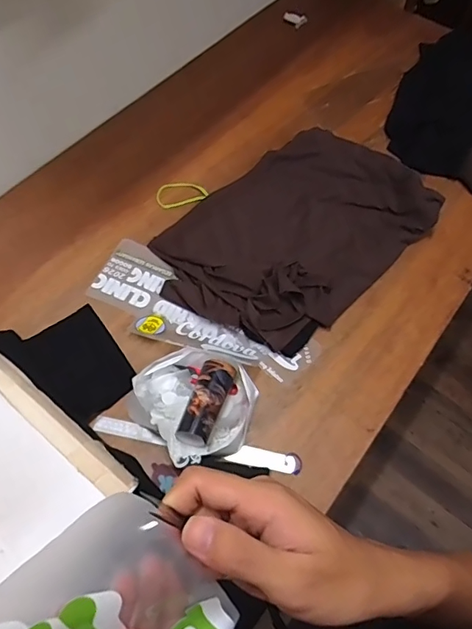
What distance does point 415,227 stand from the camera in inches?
37.44

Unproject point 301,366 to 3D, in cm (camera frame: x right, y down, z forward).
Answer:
(11.7, 9.3, 83.6)

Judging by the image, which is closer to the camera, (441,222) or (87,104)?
(441,222)

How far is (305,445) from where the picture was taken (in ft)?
2.54

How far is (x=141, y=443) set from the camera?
2.508 ft

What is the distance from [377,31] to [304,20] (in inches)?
8.38

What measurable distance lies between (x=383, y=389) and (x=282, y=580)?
0.65 meters

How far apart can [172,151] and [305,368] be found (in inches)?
23.89

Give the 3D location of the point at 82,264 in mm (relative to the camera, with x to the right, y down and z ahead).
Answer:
(-306, -99, 925)

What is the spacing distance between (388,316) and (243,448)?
379mm

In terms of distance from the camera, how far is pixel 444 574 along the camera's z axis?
27.9 centimetres

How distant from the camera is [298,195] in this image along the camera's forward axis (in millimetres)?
971

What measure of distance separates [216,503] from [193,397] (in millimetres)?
496

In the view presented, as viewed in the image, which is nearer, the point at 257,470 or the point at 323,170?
the point at 257,470

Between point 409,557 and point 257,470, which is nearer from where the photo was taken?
point 409,557

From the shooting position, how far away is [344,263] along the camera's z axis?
916 mm

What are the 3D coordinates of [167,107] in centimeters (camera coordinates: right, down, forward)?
(-17.6, -53.0, 118.8)

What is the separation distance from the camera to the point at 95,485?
22.40 inches

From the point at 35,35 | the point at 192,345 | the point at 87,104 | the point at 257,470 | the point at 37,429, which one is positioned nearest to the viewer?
the point at 37,429

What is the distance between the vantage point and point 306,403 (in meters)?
0.81

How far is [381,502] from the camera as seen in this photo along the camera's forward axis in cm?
145.4

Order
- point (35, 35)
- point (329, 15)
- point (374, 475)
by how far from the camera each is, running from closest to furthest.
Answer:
point (35, 35)
point (329, 15)
point (374, 475)

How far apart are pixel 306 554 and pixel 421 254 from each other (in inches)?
33.08
